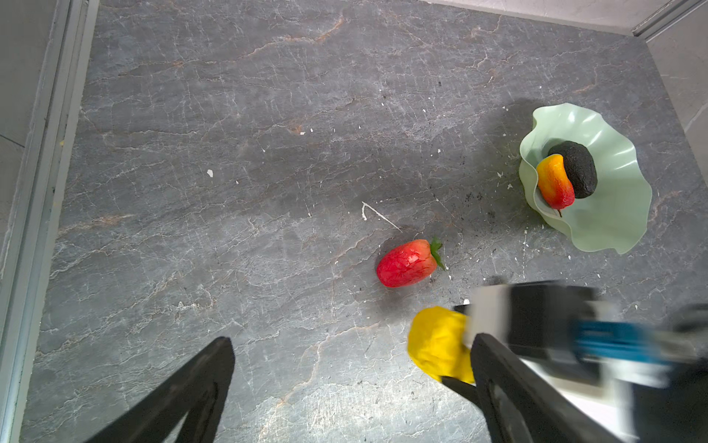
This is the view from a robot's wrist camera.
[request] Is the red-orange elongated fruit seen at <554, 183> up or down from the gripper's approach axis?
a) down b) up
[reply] a
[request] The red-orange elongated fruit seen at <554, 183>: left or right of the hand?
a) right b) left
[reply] a
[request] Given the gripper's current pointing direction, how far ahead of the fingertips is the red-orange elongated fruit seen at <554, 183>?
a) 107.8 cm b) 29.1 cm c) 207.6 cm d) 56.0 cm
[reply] b
